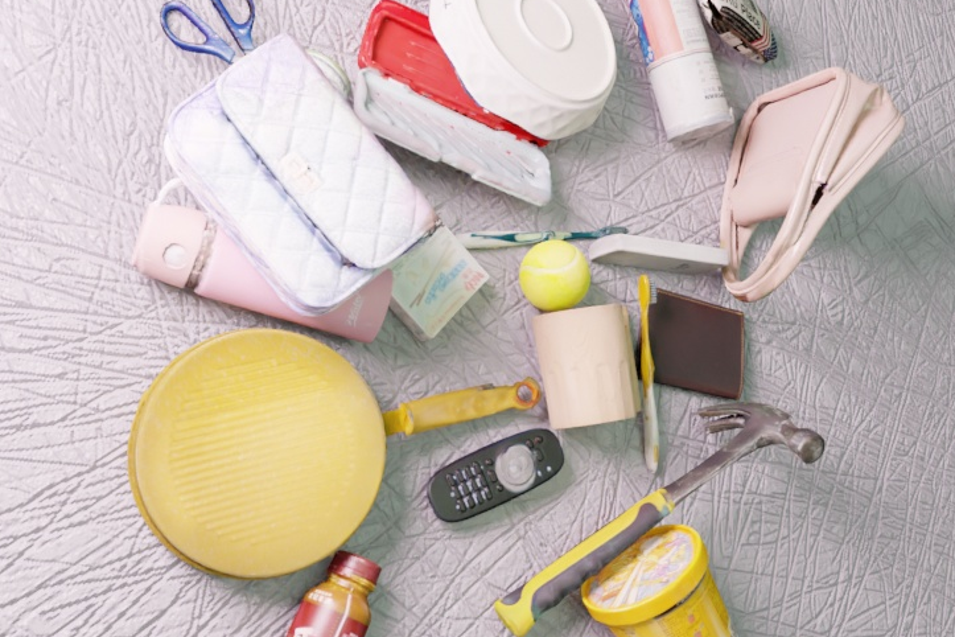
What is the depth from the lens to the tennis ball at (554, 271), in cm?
111.1
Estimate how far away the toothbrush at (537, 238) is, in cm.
114.0
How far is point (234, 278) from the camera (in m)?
0.934
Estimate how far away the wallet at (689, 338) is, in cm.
120.6
